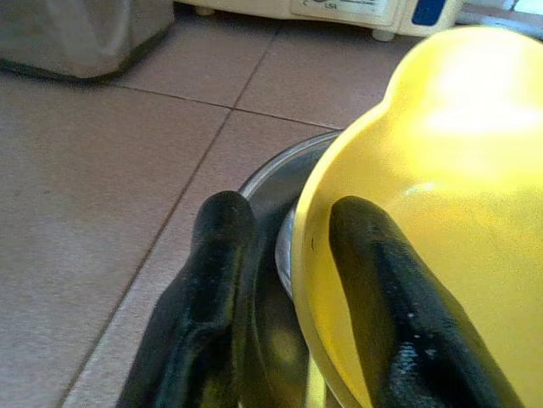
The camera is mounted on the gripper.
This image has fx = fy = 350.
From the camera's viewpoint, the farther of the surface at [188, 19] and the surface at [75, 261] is the surface at [188, 19].
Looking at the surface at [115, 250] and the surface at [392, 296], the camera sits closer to the surface at [392, 296].
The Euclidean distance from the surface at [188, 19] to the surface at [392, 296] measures 0.305 metres.
